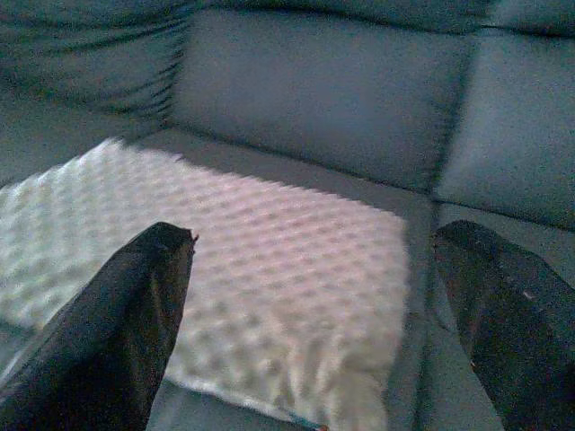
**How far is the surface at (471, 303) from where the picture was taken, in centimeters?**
It's roughly 8.3 cm from the lens.

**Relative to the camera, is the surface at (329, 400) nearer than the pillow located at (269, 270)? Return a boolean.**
True

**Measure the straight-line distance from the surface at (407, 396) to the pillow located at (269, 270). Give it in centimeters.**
About 15.4 cm.

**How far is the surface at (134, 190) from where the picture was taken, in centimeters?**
Close to 41.2 cm.

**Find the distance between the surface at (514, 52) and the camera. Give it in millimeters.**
Roughly 556 mm.

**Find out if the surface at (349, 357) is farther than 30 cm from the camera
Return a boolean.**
False

